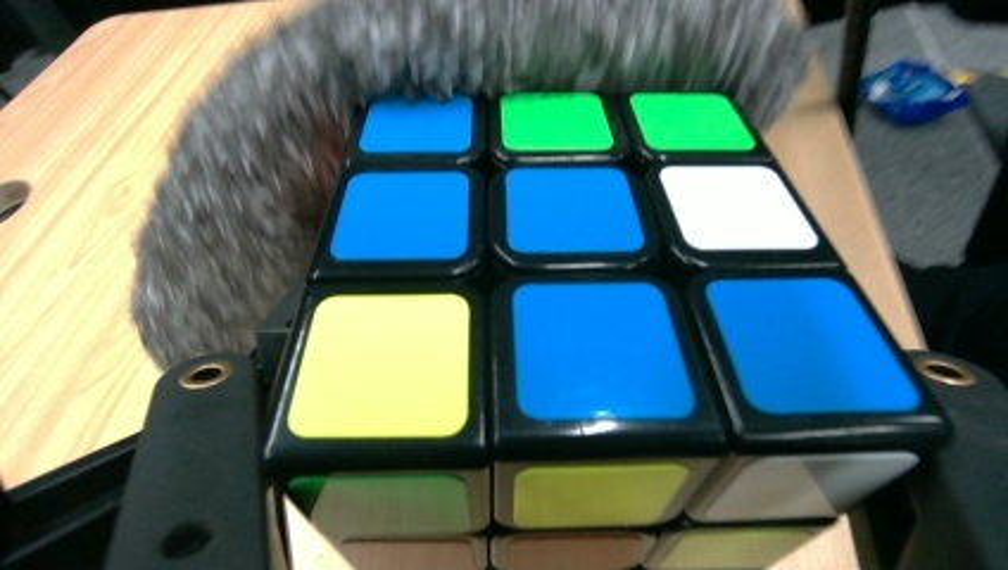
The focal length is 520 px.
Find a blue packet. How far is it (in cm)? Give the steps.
Position in the image: (904, 91)
Edges: (877, 71), (942, 116)
Apparent size = sqrt((942 - 877)**2 + (116 - 71)**2) = 79 px
True size ~ 16.8 cm
Distance from the camera = focal length * true size / apparent size = 520 * 16.8 / 79 = 110.6 cm
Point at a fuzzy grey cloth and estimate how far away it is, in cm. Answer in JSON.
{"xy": [229, 231], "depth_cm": 10.8}
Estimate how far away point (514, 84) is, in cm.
9.5
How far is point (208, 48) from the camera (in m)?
0.423
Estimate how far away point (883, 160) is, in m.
1.088
